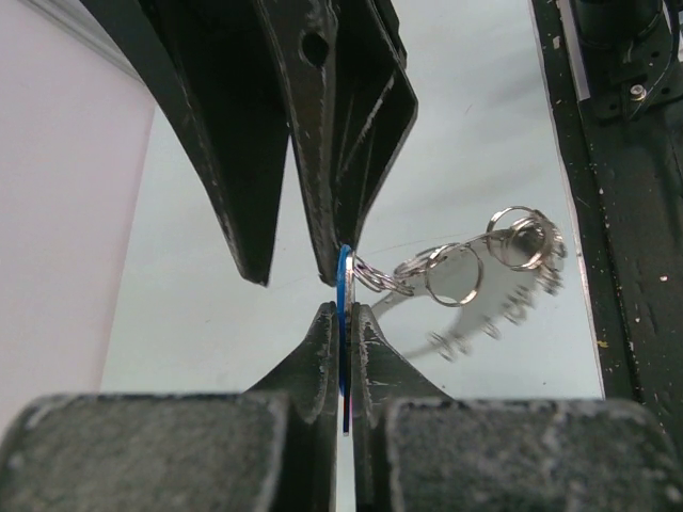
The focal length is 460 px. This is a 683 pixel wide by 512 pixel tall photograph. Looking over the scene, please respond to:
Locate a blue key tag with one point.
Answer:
[344,280]

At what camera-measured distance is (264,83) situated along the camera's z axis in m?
0.182

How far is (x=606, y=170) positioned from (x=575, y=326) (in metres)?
0.143

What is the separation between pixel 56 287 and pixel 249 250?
672mm

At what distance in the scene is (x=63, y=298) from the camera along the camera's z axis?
0.715 metres

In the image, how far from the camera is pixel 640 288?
0.355 metres

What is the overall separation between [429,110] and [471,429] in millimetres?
544

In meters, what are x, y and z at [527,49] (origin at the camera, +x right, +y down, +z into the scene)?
(0.201, -0.223, 0.488)

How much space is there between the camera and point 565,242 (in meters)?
0.404

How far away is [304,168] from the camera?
14.8 centimetres

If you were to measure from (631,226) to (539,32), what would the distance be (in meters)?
0.246

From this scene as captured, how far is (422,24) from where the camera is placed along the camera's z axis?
0.587 metres

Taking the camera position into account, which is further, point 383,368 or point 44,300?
point 44,300

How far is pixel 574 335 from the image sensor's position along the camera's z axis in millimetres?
375

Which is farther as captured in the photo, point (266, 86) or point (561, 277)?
point (561, 277)

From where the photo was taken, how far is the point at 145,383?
666mm

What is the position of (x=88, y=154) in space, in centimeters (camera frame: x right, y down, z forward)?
(-43.6, -17.5, 79.6)

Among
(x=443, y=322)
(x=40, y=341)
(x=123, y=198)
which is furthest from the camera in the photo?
(x=123, y=198)
